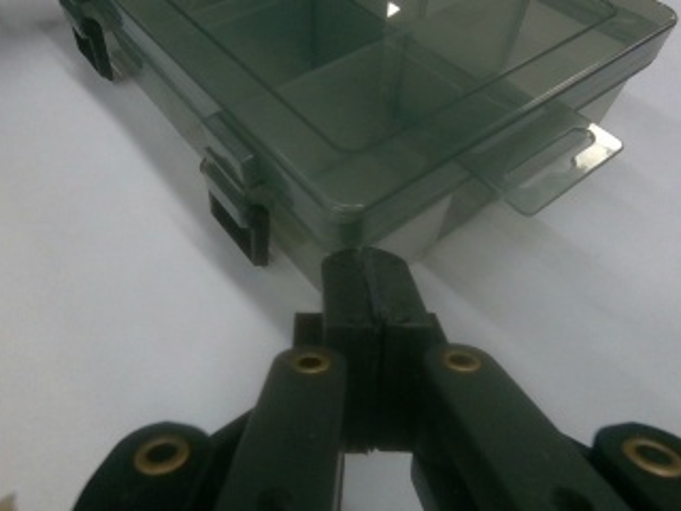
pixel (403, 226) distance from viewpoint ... 4.1 inches
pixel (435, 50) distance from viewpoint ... 5.5 inches
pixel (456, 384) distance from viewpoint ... 2.6 inches
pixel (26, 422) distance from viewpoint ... 4.6 inches
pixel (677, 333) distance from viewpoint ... 5.4 inches
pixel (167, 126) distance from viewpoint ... 7.1 inches
